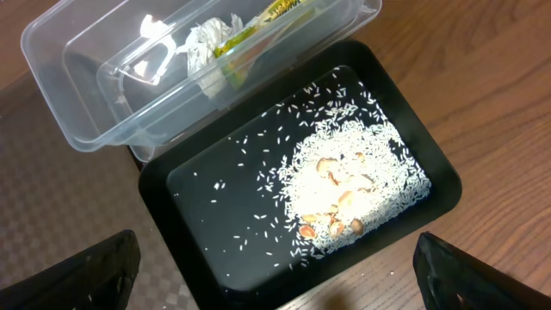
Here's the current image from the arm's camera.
How much more must the gripper move forward for its fingers to be level with the tub at (77, 95)?
The tub at (77, 95): 20.6 centimetres.
What forward distance along the tool axis separates the fingertips from the tray at (215, 207)?
Still 18.7 centimetres.
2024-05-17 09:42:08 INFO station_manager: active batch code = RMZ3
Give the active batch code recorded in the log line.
RMZ3
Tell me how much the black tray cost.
I can't tell the black tray's price from a photo.
Does the end effector need a leftward or rightward shift to align with the tray at (215, 207)?
I'm going with left.
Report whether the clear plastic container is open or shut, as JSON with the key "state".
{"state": "open"}
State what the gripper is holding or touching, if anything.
The gripper isn't holding anything; its two dark fingers are apart and empty.
Say whether the tub at (77, 95) is left of the gripper.
Yes
